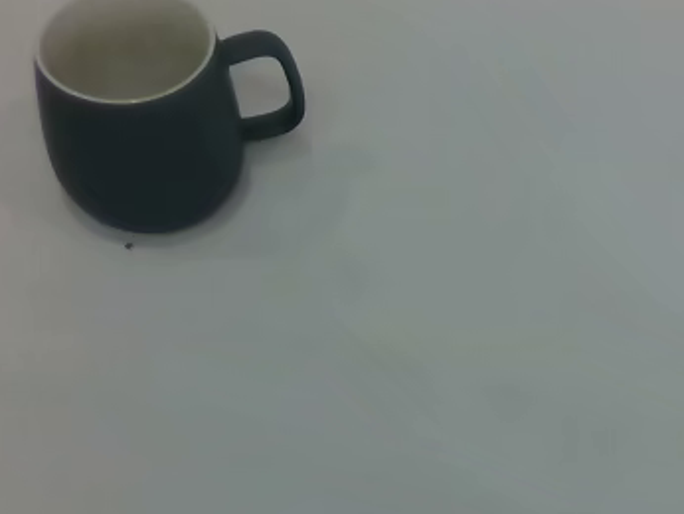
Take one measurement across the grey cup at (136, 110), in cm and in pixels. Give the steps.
True span ≈ 10.6 cm
Opposite edges: (63, 188), (213, 30)
Span in pixels = √((213 − 63)² + (188 − 30)²) = 218 px
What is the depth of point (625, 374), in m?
0.563
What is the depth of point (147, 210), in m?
0.577
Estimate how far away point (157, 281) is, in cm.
58.1
